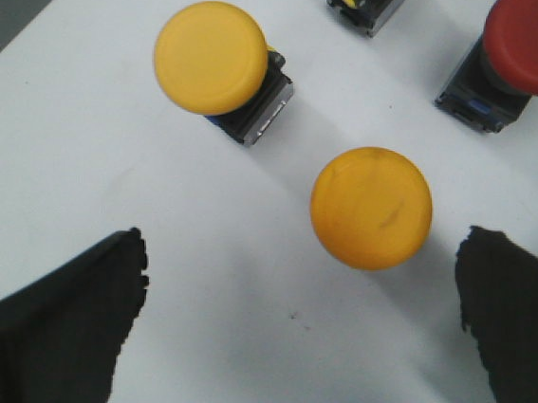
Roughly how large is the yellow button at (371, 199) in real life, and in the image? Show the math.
Actual size ≈ 3.8 cm
Edges: (371, 147), (371, 269)
Size in pixels = 269 - 147 = 122 px
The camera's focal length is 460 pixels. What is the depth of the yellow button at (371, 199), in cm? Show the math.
Distance from the camera = focal length * actual size / size in pixels = 460 * 3.8 / 122 = 14.3 cm
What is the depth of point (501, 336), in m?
0.099
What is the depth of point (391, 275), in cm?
21.3
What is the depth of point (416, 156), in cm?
21.7
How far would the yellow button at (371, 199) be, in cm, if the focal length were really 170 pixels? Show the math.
Distance from the camera = focal length * actual size / size in pixels = 170 * 3.8 / 122 = 5.3 cm
